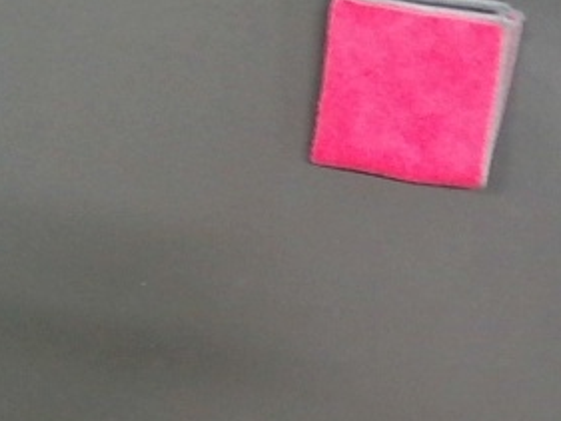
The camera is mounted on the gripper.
The image puts the pink sponge at pixel (414, 86) at a depth of 0.514 m.
The z-distance from the camera to the point at (144, 32) is 0.547 m.
Between the point at (218, 142) and the point at (556, 206), the distance is 0.240 m.
Looking through the camera, the point at (492, 72) is about 0.506 m away.
In camera coordinates, the point at (270, 292) has a depth of 0.564 m.
The camera is separated from the point at (218, 142) by 0.552 m.
A string stretched from the pink sponge at pixel (414, 86) to the point at (144, 32) would measure 0.186 m.
